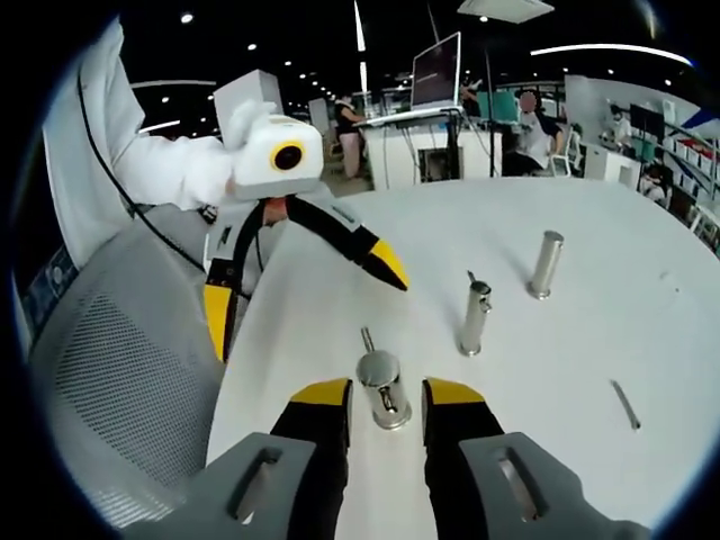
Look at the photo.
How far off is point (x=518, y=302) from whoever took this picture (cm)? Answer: 19.4 centimetres
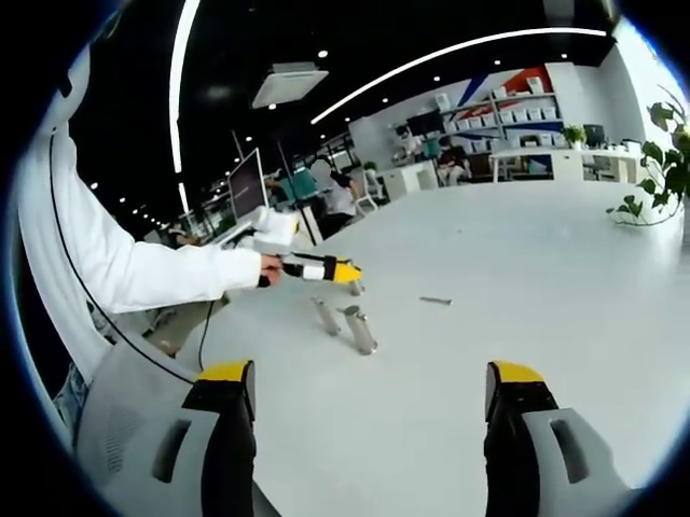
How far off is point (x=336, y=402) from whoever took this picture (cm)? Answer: 21.1 centimetres
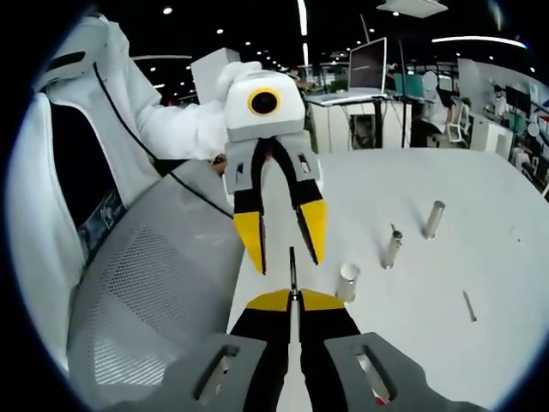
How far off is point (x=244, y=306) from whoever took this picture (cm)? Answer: 21.4 centimetres
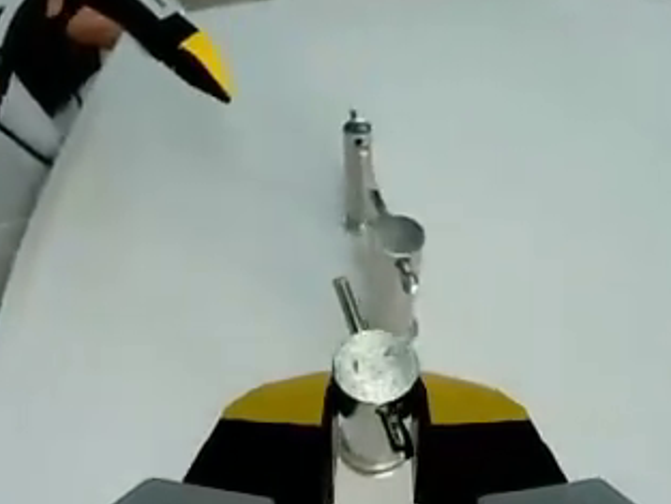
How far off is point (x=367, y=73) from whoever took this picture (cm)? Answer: 36.5 centimetres
